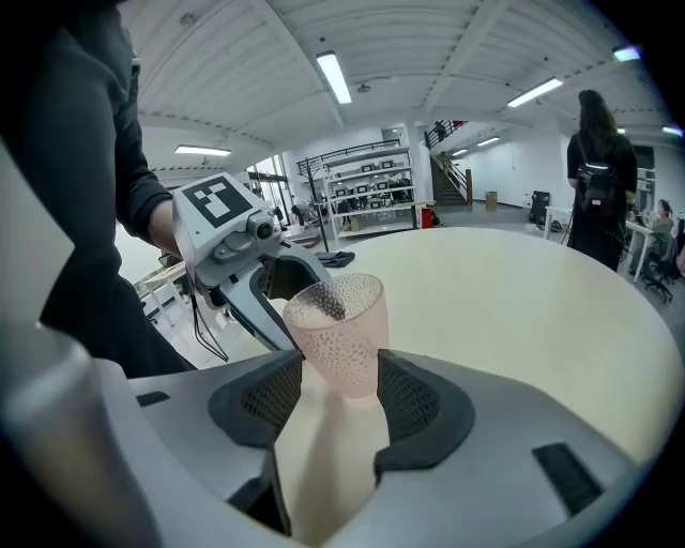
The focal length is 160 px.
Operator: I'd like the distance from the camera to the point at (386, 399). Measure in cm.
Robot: It's 8.2 cm away.
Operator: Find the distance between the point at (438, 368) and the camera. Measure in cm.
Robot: Depth: 6.2 cm.
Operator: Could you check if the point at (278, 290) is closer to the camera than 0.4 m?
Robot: yes
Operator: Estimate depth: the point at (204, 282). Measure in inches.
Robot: It's roughly 4.6 in from the lens.
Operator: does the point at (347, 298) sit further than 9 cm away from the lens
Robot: yes
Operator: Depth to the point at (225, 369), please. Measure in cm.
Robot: Roughly 6.0 cm.
